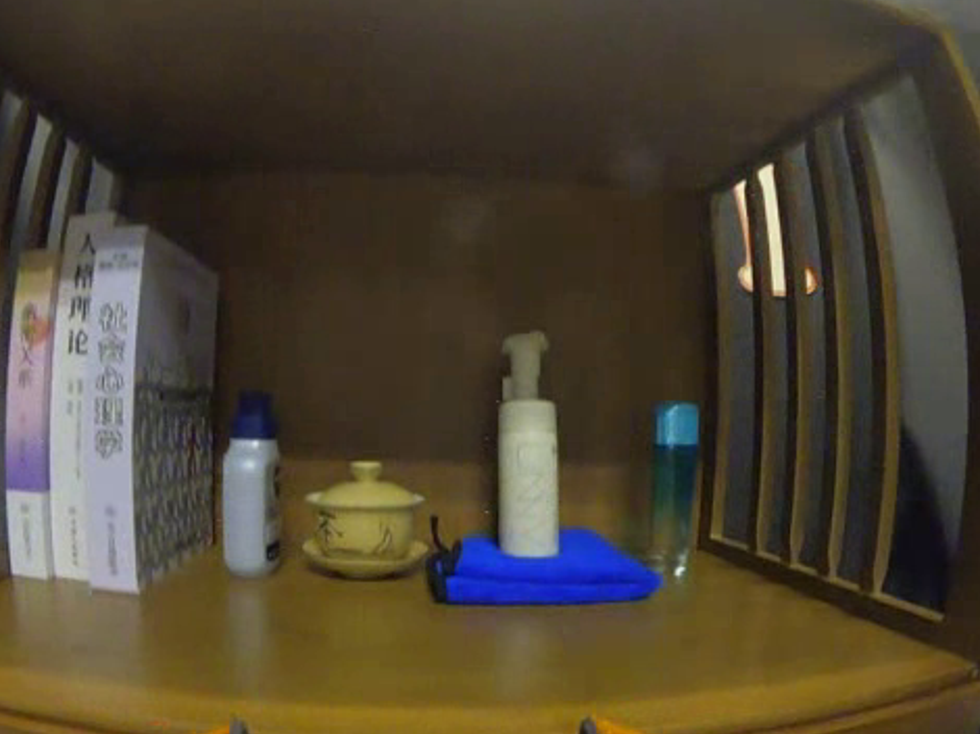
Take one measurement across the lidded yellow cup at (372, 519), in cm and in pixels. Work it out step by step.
True span ≈ 7.9 cm
Edge pixels: (309, 519), (428, 519)
Apparent span = 428 - 309 = 119 px
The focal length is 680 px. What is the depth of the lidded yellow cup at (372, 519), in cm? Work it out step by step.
Depth = focal length * true span / apparent span = 680 * 7.9 / 119 = 45.1 cm
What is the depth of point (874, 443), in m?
0.331
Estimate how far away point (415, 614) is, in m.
0.377
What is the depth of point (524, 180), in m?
0.551
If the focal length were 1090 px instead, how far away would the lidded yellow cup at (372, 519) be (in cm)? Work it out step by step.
Depth = focal length * true span / apparent span = 1090 * 7.9 / 119 = 72.4 cm
